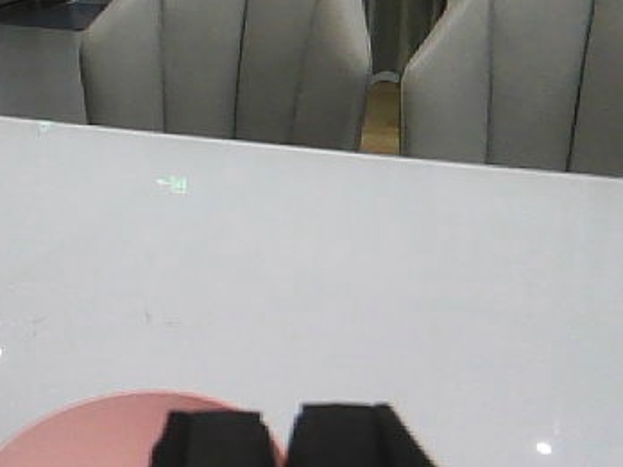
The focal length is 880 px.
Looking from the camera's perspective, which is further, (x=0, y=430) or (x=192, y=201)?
(x=192, y=201)

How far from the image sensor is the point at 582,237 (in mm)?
748

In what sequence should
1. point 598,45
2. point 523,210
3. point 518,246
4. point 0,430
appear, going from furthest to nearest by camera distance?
point 598,45 > point 523,210 > point 518,246 > point 0,430

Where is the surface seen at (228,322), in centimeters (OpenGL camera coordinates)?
(-5.7, -6.2, -60.3)

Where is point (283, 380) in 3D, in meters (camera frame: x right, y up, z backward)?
(-0.017, -0.090, -0.541)

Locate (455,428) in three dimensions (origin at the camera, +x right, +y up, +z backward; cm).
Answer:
(8.0, -10.9, -50.2)

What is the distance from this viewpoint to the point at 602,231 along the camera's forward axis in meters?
0.756

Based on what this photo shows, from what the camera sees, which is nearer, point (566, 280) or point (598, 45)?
point (566, 280)

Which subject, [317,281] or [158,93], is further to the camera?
[158,93]

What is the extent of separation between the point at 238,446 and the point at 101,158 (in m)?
0.837

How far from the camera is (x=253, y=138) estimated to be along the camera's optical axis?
146.7 cm

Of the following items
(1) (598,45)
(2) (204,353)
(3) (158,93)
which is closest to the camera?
(2) (204,353)

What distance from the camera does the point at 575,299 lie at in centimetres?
64.6

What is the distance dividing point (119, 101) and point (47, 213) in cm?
68.6

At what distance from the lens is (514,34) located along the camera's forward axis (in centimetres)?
128.2

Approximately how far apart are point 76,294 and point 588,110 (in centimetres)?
88.8

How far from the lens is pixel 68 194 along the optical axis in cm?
81.6

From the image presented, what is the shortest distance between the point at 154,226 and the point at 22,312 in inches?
6.69

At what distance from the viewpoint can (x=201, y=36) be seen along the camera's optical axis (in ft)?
4.744

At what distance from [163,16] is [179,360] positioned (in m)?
0.994

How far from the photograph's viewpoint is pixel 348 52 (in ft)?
4.249

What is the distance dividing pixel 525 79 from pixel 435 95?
143 millimetres

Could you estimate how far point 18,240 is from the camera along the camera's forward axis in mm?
718
